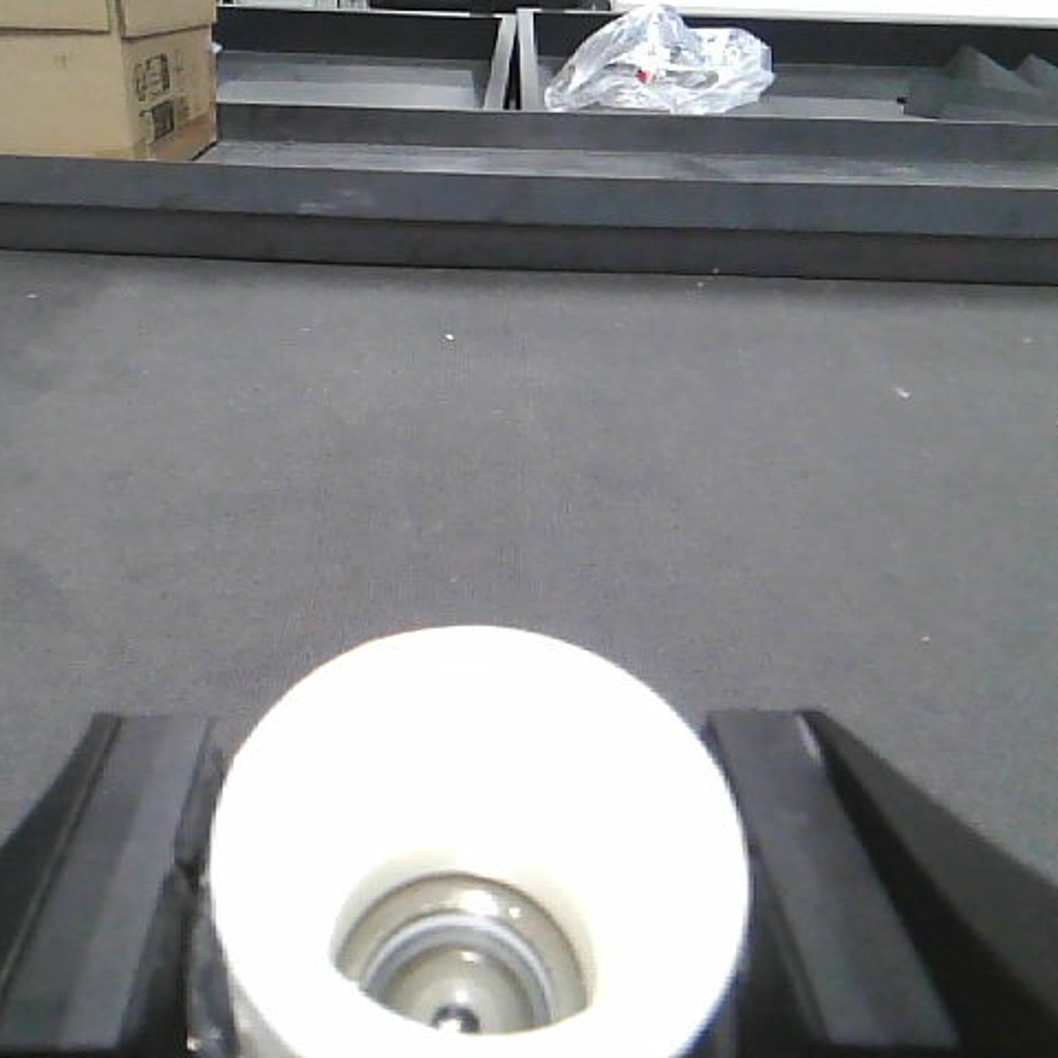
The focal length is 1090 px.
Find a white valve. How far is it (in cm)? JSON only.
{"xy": [479, 816], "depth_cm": 11.1}
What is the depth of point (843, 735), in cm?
10.2
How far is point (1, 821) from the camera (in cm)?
43.4
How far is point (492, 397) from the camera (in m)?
0.717
